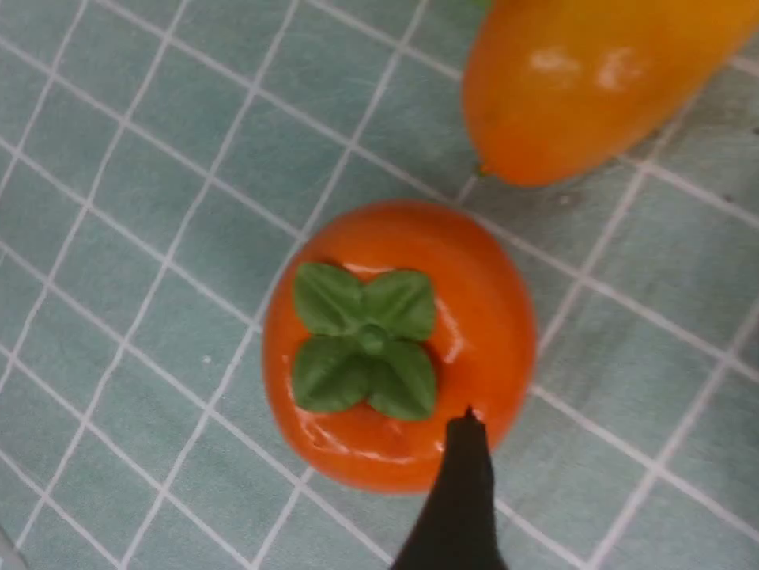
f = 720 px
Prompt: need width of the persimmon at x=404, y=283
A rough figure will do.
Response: Just about 8 centimetres.

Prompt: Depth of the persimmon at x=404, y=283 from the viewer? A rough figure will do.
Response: 19 centimetres or so.

